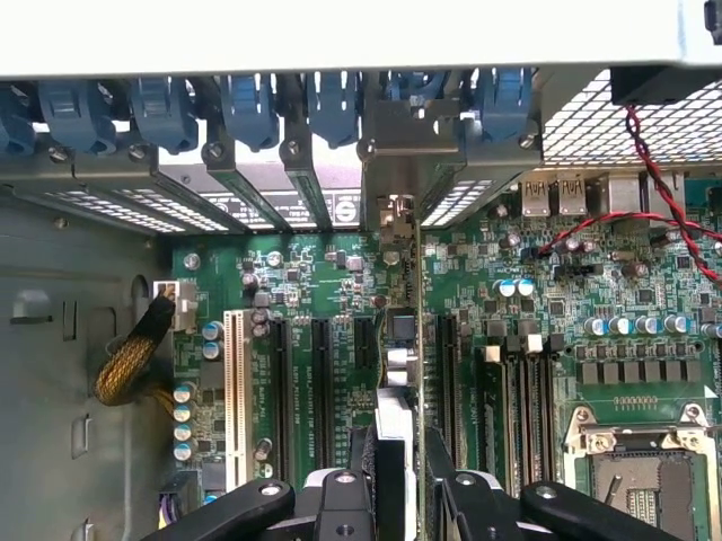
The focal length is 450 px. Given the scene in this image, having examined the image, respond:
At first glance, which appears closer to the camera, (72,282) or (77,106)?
(77,106)

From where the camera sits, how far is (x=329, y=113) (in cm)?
10.4

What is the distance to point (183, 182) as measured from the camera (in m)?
0.132

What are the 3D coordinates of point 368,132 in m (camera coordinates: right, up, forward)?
(0.002, 0.037, 0.115)

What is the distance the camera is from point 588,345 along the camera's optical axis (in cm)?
22.3

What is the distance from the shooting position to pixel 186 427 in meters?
0.213

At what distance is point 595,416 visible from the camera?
0.221 meters

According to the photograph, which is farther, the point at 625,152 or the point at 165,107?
the point at 625,152

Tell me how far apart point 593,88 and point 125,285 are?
7.55 inches

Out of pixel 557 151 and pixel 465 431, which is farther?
pixel 465 431

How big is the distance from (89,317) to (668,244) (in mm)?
266

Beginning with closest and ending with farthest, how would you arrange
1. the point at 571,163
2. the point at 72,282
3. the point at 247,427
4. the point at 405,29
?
the point at 405,29 < the point at 72,282 < the point at 571,163 < the point at 247,427

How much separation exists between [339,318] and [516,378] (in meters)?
0.093

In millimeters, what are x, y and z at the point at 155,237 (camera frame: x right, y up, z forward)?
(-100, 19, 216)

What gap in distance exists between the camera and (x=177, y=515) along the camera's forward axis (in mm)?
190

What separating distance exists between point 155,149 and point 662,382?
0.248 m

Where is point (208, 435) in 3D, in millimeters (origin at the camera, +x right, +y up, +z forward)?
(-75, -79, 219)

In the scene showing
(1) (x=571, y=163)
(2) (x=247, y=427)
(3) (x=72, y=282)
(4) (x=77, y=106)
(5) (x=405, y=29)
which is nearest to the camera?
(5) (x=405, y=29)

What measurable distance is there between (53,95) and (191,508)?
0.613 ft

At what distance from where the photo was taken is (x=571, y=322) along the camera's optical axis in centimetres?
22.4

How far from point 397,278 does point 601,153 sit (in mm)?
105

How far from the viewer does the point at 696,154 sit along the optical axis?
0.181 metres

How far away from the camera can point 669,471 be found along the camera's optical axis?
0.716ft
